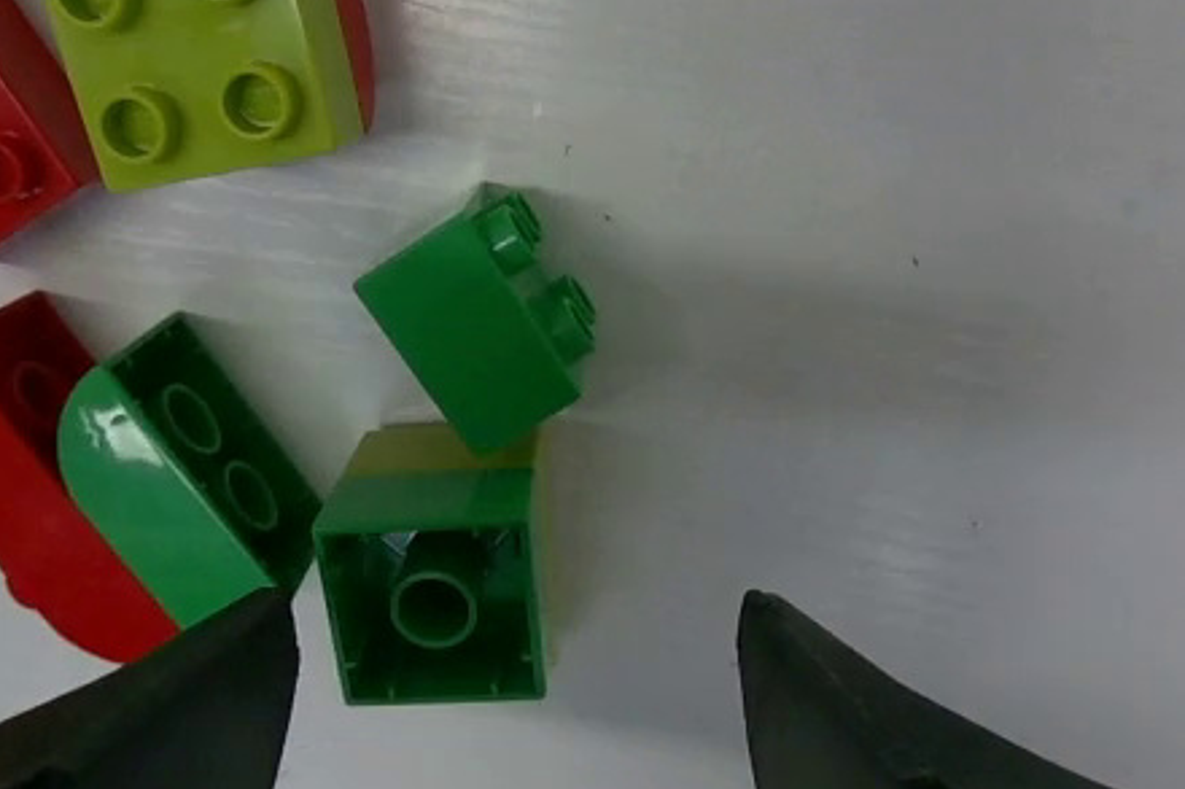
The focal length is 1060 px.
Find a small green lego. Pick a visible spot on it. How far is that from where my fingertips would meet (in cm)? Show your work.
Where the fingertips would meet: pixel (512, 618), depth ≈ 14.9 cm
Small green lego: pixel (496, 335), depth ≈ 14.8 cm
Ahead = object depth - fingertip depth = 14.8 - 14.9 = -0.1 cm
Right of the fingertips ≈ -0.2 cm
Down from the fingertips ≈ -4.0 cm
Distance = √(ahead² + right² + down²) = √((-0.1)² + (-0.2)² + (-4.0)²) = 4.0 cm
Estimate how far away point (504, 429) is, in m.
0.153
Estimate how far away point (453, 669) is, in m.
0.162
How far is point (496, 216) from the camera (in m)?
0.147
